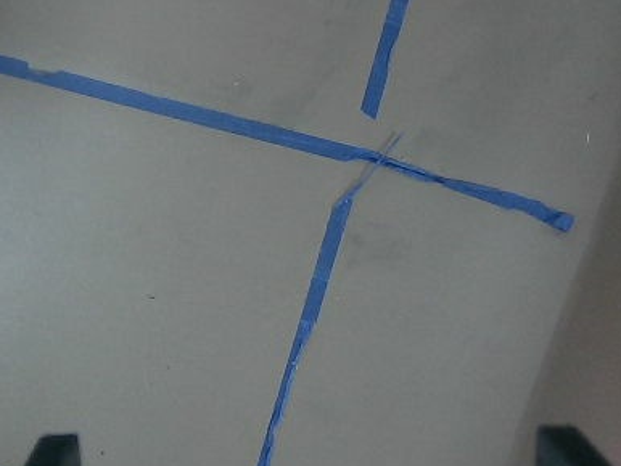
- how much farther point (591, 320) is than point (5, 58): 3.3 inches
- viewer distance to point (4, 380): 16.8 inches
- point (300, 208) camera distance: 16.8 inches
